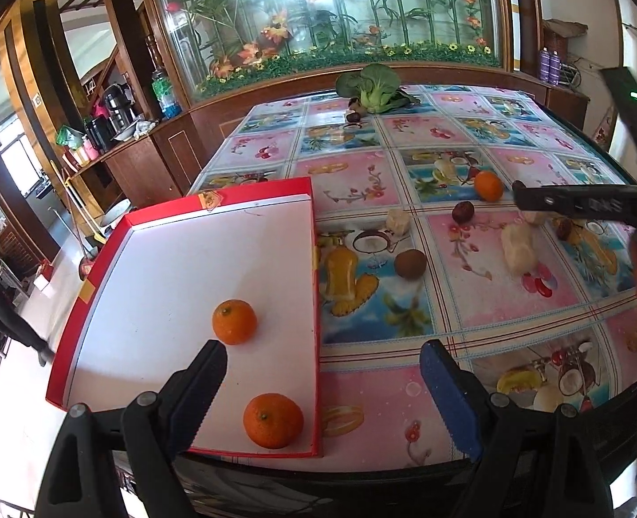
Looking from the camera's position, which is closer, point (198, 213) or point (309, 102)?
point (198, 213)

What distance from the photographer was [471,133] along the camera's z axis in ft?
1.230

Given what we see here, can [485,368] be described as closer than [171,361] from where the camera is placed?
Yes

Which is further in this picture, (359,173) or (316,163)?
(316,163)

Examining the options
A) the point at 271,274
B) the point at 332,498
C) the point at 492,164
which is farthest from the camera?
the point at 492,164

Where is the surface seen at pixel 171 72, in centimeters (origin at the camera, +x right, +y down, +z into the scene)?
(-77.0, -98.9, 103.5)

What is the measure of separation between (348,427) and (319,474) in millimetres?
35

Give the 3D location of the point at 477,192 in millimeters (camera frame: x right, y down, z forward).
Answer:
(181, -78, 269)

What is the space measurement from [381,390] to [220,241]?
0.684ft

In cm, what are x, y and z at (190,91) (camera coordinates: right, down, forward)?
(-69.8, -92.5, 117.3)

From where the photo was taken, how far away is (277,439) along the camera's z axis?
12.0 cm

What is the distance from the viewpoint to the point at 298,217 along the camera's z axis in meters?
0.280

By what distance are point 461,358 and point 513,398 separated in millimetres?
49

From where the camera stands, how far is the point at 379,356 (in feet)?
0.558

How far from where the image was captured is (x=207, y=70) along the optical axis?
1.117 metres

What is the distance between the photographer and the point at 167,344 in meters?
0.193

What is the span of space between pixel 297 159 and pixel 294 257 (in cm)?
20.7

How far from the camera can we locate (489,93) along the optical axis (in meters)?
0.511

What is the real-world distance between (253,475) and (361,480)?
0.066 meters

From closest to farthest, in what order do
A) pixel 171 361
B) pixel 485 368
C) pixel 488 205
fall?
pixel 485 368
pixel 171 361
pixel 488 205

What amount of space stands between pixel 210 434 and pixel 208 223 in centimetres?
22.8

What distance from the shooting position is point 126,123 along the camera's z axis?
1.242m

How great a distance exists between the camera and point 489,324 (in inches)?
6.54
